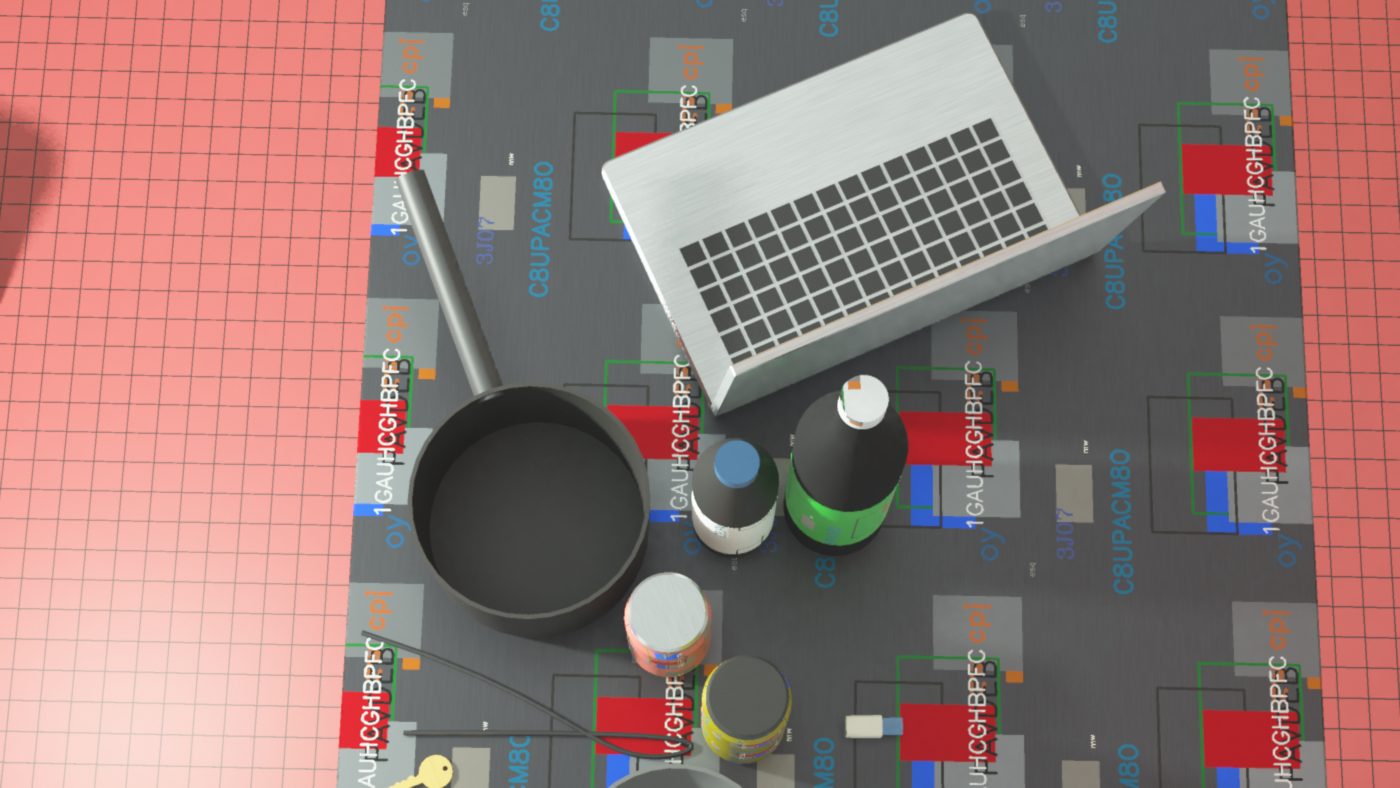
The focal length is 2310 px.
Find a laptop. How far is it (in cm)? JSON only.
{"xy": [851, 212], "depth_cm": 176.1}
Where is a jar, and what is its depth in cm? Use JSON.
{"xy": [745, 709], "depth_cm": 153.5}
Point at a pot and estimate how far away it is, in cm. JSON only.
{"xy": [520, 479], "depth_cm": 171.2}
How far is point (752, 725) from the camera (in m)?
1.53
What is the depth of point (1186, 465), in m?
1.72
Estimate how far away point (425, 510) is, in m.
1.68
